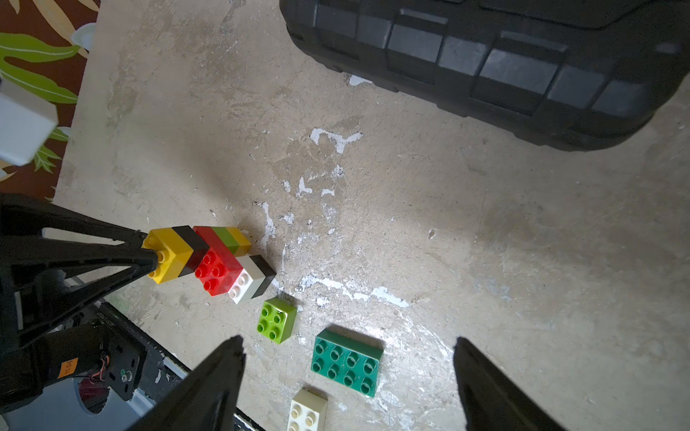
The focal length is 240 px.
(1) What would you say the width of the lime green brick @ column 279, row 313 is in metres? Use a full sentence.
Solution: The lime green brick @ column 279, row 313 measures 0.036 metres across.
